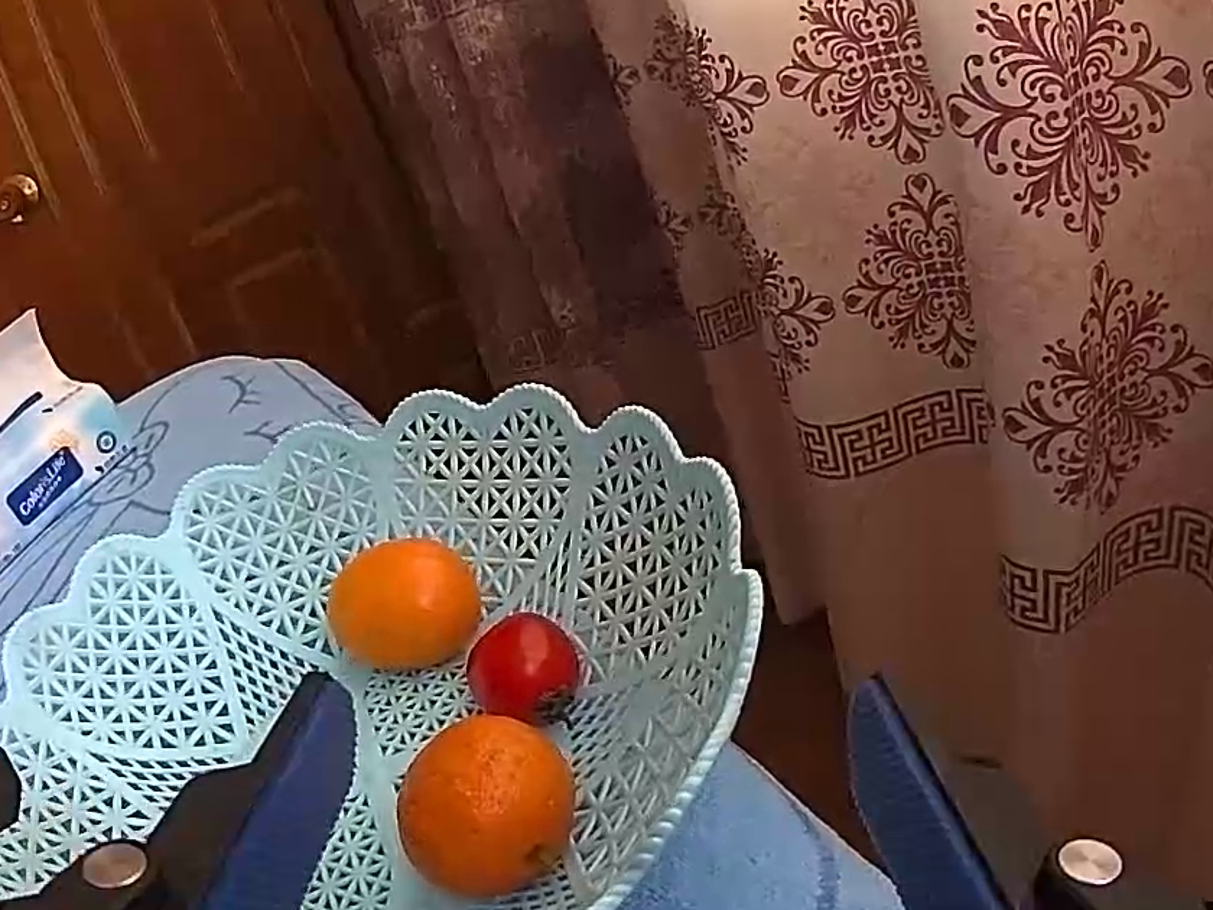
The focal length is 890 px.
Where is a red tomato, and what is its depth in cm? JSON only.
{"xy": [519, 665], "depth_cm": 21.4}
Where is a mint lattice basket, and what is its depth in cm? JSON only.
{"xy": [174, 646], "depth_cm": 25.5}
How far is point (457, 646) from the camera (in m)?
0.241
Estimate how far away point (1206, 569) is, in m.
0.448
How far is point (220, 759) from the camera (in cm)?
23.7
